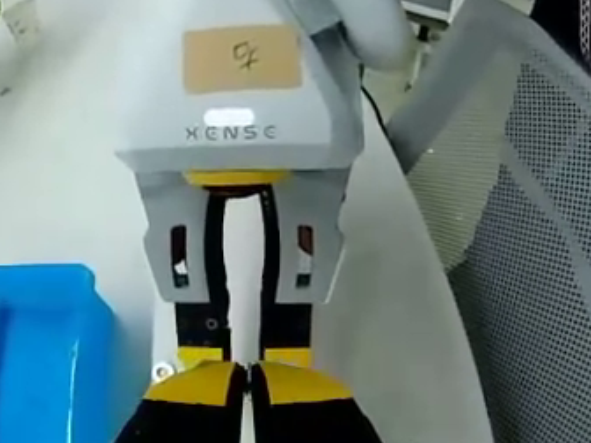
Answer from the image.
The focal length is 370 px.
The tan sticker near (234, 57) and the blue container near (20, 378) sit about 25.3 cm from each other.
Judging from the image, the tan sticker is about 2.9 cm long.
From the lens, the tan sticker is about 8.8 cm away.
The distance from the camera to the blue container comes out to 20.2 cm.
